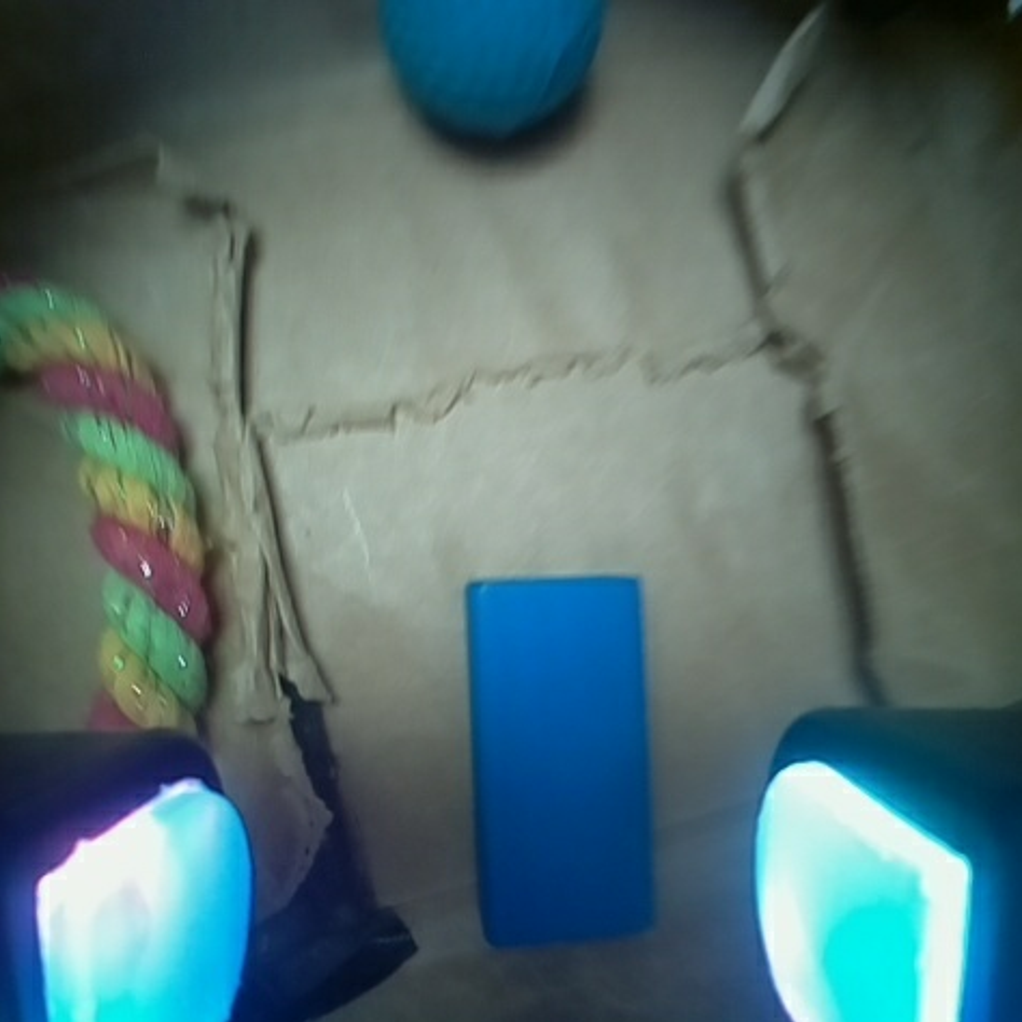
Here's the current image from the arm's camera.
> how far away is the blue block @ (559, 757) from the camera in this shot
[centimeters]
About 11.6 cm.
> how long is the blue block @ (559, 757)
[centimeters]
About 6.0 cm.
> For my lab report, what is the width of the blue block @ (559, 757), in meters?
About 0.029 m.
